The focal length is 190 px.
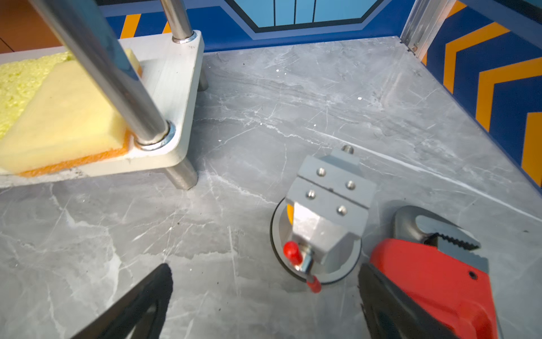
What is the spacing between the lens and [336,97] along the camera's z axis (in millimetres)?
263

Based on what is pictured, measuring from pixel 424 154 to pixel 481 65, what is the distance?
199mm

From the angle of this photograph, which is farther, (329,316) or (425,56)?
(425,56)

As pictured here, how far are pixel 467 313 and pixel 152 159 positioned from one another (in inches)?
8.74

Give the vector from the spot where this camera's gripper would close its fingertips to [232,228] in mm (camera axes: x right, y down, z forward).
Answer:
(-28, 4, 77)

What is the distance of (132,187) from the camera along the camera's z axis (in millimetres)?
202

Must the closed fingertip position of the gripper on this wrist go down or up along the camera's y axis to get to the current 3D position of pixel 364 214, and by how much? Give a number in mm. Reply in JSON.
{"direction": "up", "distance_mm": 30}

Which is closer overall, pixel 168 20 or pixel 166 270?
pixel 166 270

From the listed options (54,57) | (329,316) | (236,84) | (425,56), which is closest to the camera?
(329,316)

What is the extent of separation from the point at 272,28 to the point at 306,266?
0.401 metres

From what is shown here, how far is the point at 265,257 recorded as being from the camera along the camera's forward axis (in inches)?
6.16

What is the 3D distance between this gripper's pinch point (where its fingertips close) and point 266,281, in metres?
0.063

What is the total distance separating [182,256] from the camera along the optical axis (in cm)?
16.1

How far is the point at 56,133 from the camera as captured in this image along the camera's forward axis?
12.6cm

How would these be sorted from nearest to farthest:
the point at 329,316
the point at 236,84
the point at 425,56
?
the point at 329,316
the point at 236,84
the point at 425,56

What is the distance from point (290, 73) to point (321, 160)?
23.9cm

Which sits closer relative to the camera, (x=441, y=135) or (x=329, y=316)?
(x=329, y=316)

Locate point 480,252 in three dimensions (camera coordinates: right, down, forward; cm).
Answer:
(16.9, 6.4, 14.8)

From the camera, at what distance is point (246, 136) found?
23.1 centimetres

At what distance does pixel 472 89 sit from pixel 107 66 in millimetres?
441

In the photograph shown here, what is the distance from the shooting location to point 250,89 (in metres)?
0.283

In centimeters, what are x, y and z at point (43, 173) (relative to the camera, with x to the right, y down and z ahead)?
(-15.4, 0.6, 13.2)

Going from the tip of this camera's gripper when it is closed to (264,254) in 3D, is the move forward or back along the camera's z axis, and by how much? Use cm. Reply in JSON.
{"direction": "forward", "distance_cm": 6.4}

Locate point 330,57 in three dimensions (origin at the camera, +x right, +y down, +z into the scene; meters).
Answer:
(0.111, -0.168, 0.319)

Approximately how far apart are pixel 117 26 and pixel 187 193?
1.209 feet

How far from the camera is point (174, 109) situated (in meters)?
0.165

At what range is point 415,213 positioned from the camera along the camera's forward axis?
0.149 m
